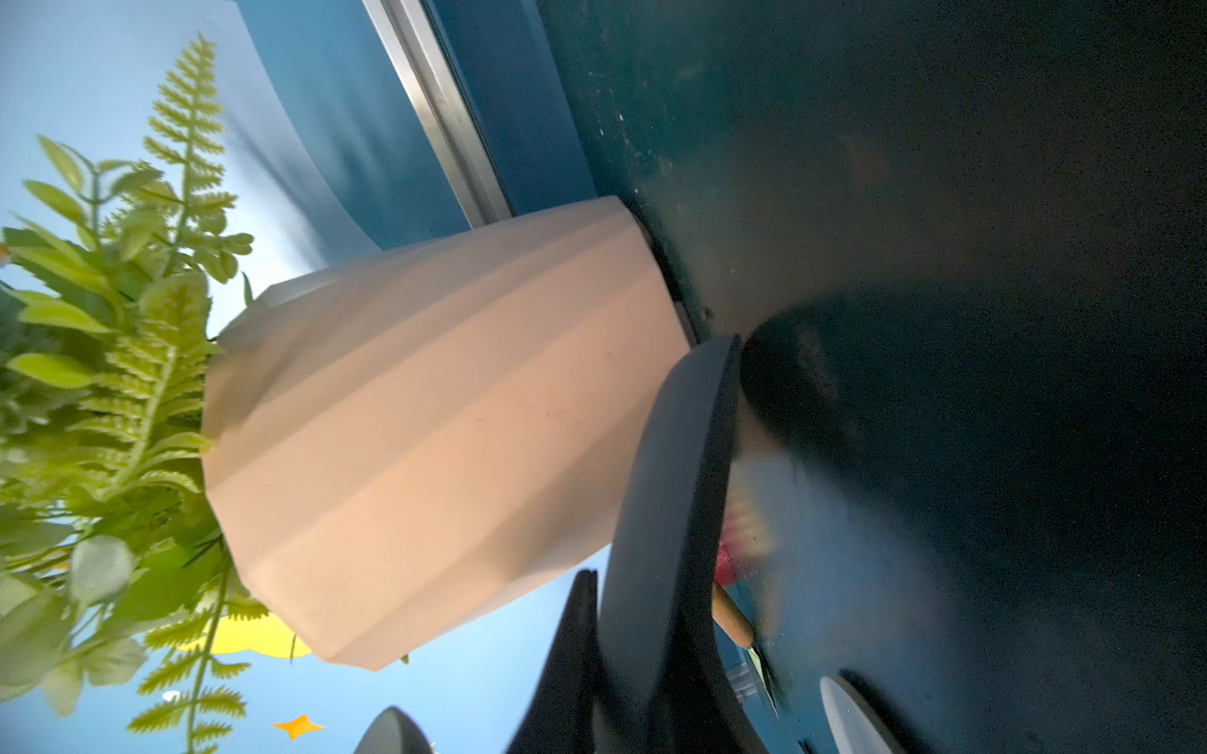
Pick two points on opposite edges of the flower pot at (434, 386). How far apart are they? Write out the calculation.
Actual size ~ 18.0 cm
Opposite edges: (219, 520), (683, 333)
Size in pixels = sqrt((683 - 219)**2 + (520 - 333)**2) = 500 px
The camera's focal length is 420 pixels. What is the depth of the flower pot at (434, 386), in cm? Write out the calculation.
Depth = focal length * actual size / size in pixels = 420 * 18.0 / 500 = 15.1 cm
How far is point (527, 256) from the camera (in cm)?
17.4
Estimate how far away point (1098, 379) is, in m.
0.035
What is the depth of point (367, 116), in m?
0.295
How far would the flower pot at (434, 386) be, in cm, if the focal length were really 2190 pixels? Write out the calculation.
Depth = focal length * actual size / size in pixels = 2190 * 18.0 / 500 = 78.8 cm
